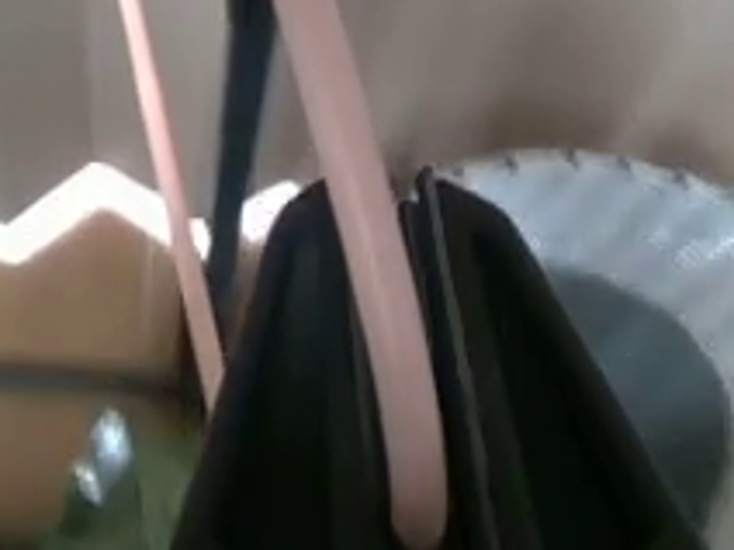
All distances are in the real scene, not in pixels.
(1) Give me the direct distance from the spot at [109, 181] to the spot at [652, 115]. Reply in plain English.
Solution: About 0.520m apart.
(2) So how far is the spot at [147, 402] from the spot at [122, 319]? Reply in plain English.
Solution: Roughly 0.083m in a straight line.
(3) What's the range from the camera to the spot at [559, 105]? Reply in plain English.
Solution: Roughly 1.051m from the viewpoint.
(4) What distance is the spot at [147, 402] from the camera at? Reply in plain English.
Solution: The depth is 1.058m.
